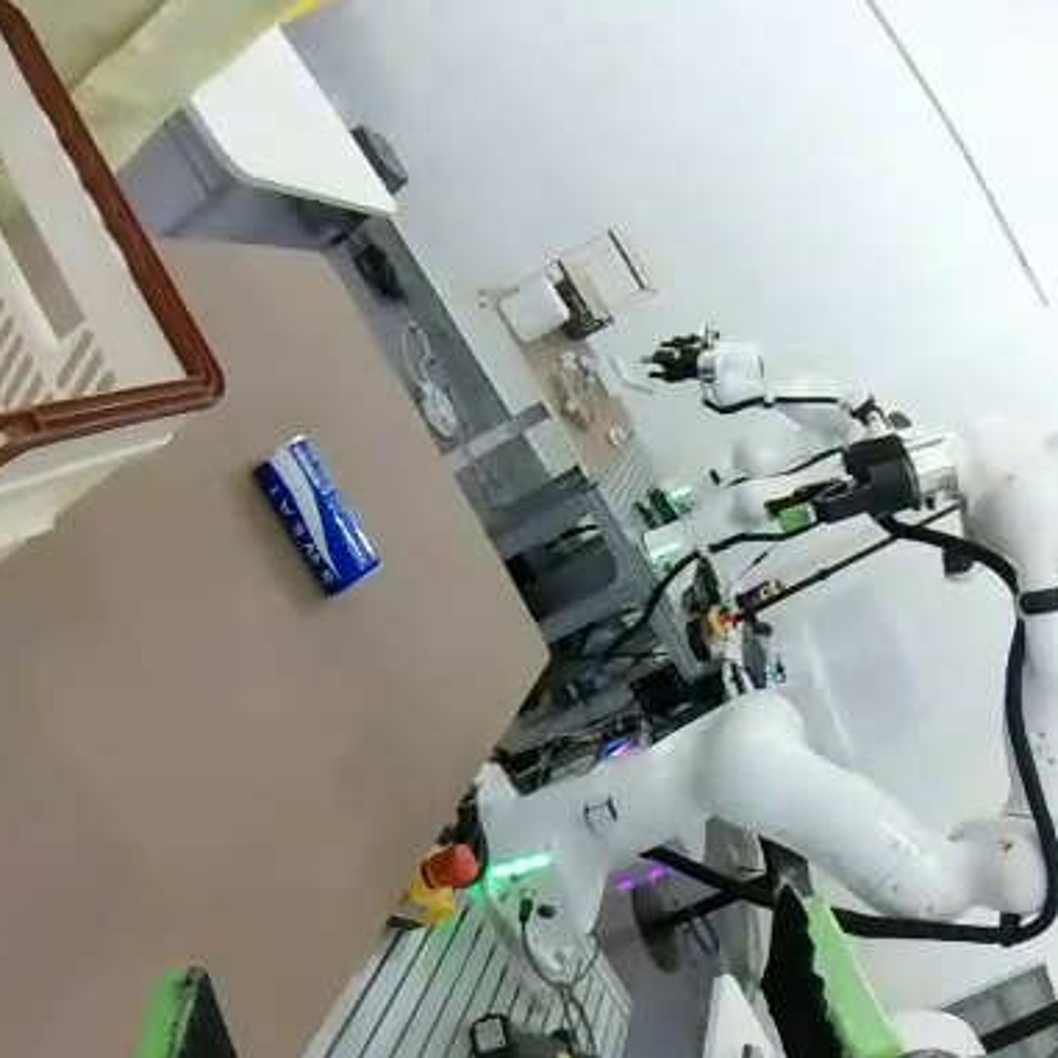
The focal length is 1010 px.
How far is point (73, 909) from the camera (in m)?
0.499
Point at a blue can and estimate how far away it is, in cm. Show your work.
Position in the image: (301, 492)
Opposite edges: (278, 452), (356, 581)
Apparent size = sqrt((356 - 278)^2 + (581 - 452)^2) = 151 px
True size ≈ 12.7 cm
Distance from the camera = focal length * true size / apparent size = 1010 * 12.7 / 151 = 84.9 cm
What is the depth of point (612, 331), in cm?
410.4
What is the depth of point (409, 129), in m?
4.016
